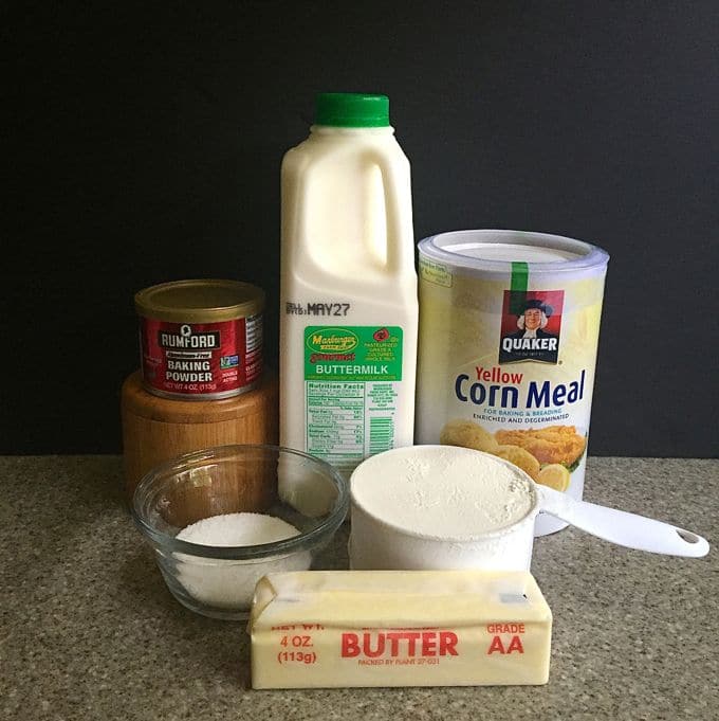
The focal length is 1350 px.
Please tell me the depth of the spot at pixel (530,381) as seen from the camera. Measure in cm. 66.4
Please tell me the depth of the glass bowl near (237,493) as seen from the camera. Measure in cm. 68.7
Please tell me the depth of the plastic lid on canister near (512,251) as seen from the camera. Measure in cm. 69.8
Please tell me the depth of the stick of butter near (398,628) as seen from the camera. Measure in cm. 56.6
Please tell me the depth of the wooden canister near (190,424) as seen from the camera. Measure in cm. 67.1
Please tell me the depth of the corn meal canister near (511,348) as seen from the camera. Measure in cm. 65.9
